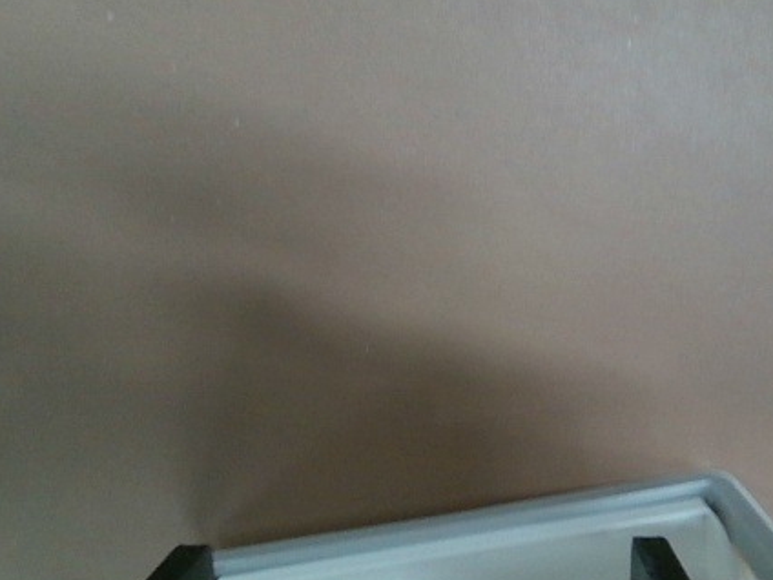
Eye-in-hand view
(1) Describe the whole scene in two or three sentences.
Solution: A plain brownish surface fills most of the view, with soft shadows falling across it. At the bottom is part of a pale, light grey or white object with a raised rim and a rounded corner. Dark gripper tips show at the bottom edge.
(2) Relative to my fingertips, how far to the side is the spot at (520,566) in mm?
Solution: 35 millimetres to the right
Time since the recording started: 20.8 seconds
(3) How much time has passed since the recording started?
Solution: 20.8 seconds have passed since the recording started.
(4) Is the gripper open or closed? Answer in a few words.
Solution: It is open.
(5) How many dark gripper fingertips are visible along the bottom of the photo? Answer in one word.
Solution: Two
